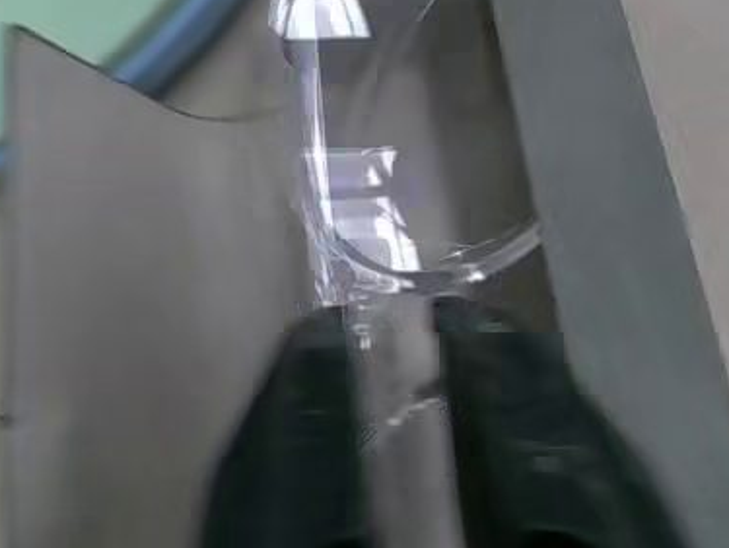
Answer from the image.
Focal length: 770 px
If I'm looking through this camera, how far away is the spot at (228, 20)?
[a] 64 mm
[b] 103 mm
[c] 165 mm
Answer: c
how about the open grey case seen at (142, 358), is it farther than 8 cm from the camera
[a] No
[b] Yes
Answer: b
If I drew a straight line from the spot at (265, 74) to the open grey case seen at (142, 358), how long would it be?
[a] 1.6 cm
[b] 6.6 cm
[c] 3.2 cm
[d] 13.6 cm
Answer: b
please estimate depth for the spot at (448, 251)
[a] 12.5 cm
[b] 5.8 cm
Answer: a
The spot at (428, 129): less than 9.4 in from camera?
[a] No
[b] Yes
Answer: b
